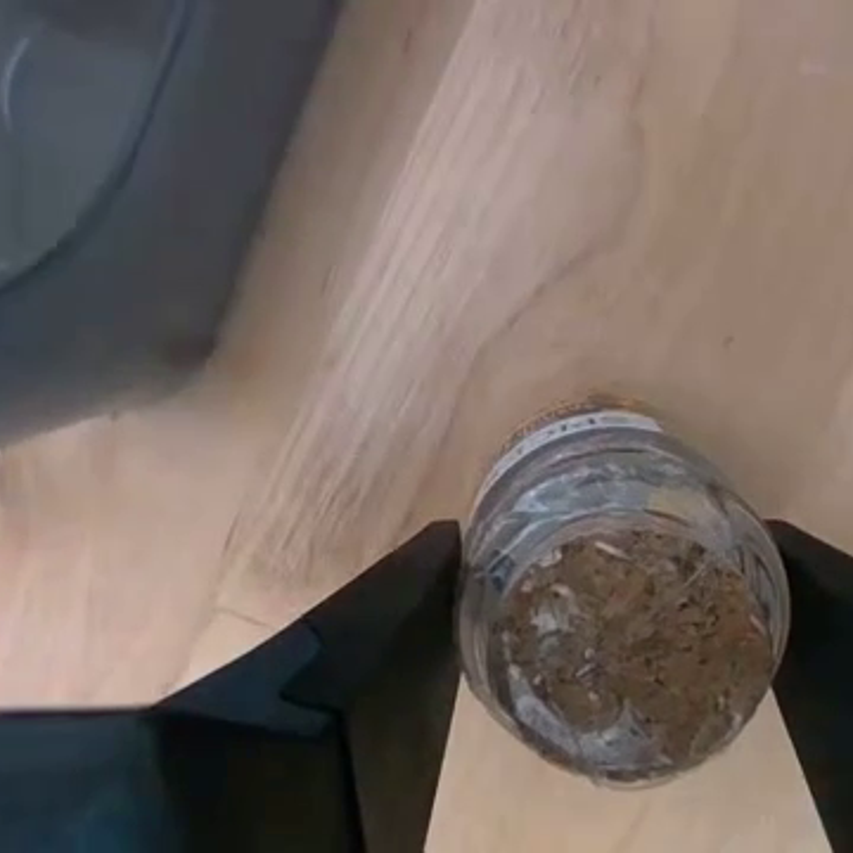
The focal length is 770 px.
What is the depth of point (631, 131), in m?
0.147
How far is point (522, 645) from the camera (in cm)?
8.2
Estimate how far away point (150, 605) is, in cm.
14.7
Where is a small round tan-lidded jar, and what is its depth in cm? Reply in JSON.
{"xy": [621, 603], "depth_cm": 8.1}
